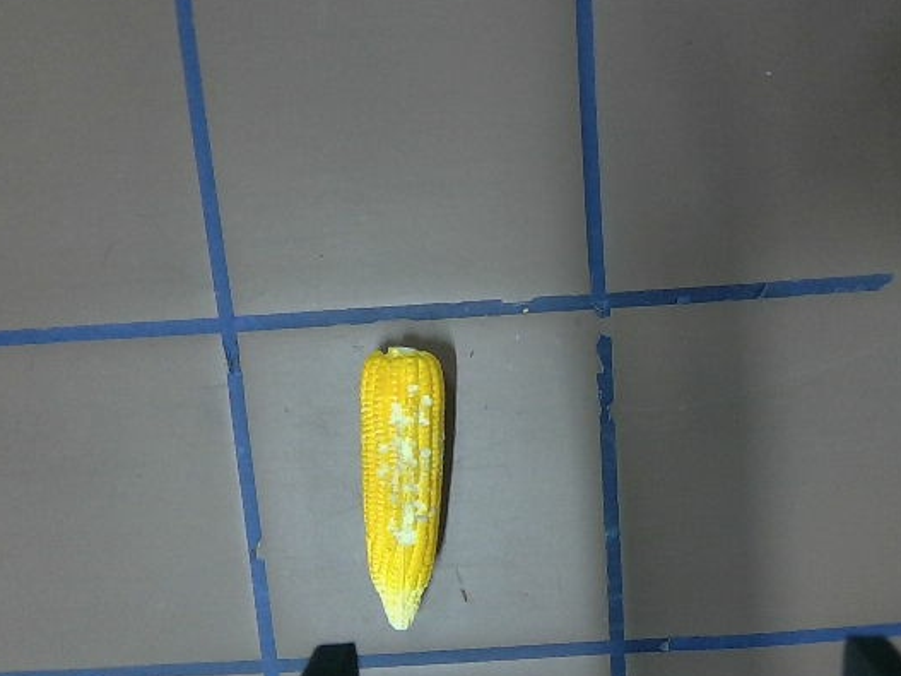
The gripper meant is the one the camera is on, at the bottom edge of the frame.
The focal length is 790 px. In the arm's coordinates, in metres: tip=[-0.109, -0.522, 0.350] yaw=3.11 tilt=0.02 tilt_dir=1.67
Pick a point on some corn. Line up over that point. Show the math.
Corn: at (400, 380)
Spot straight below the gripper: (555, 392)
Offset right in the picture: about -0.093 m
Offset up in the picture: about 0.016 m
Picture right, in the arm's axes = (cos(yaw), sin(yaw)) = (cos(3.11), sin(3.11)) = (-1.000, 0.032)
Picture up, in the arm's axes = (-sin(yaw), cos(yaw)) = (-0.032, -1.000)
Move = offset right * picture right + offset up * picture up = -0.093 * (-1.000, 0.032) + 0.016 * (-0.032, -1.000) = (0.092, -0.019) m
Target = tip + move = (-0.109, -0.522) + (0.092, -0.019) = (-0.017, -0.541) m
Distance to move = sqrt(0.092^2 + (-0.019)^2) = 0.094 m
Lined up already (within 0.02 m)? 0.094 >= 0.02, so no
